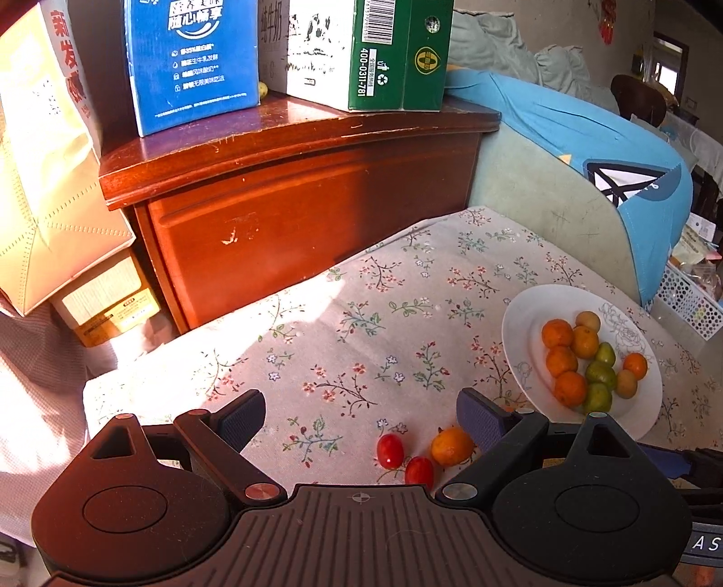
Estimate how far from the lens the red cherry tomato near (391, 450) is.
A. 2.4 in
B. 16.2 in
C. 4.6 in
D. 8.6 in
D.
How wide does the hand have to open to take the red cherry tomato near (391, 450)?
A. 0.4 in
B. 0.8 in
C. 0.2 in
B.
